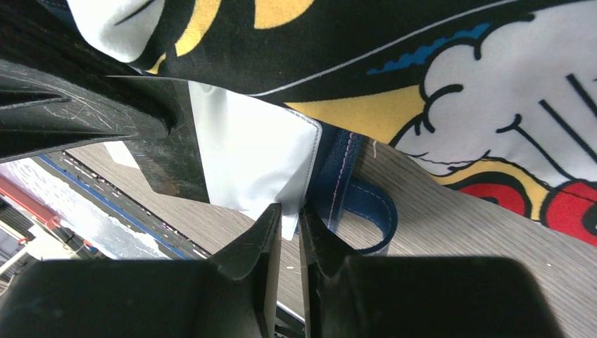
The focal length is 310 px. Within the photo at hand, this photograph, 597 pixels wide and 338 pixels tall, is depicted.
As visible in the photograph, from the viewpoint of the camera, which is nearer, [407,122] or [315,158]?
[407,122]

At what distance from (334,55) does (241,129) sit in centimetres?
7.0

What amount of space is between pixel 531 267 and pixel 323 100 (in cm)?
10.1

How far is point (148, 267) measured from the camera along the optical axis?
3.3 cm

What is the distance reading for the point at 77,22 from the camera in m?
0.055

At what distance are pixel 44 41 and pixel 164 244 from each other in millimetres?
298

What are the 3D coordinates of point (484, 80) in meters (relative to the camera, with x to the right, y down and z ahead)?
(0.041, -0.020, 0.066)

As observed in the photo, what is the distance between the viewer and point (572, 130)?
2.66 inches

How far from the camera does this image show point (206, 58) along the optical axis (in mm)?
70

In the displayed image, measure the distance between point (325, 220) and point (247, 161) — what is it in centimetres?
4.6

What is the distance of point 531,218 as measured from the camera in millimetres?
90

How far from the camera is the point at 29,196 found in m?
0.659

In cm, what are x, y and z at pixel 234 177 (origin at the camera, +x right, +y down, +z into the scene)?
(-3.0, 0.2, 15.1)

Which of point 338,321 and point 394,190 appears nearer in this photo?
point 338,321

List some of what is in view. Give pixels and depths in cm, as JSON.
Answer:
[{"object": "pale inner pocket", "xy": [253, 155], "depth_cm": 13.2}]

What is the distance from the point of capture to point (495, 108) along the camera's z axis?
7.0cm

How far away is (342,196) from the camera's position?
0.417 ft

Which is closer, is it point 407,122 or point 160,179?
point 407,122
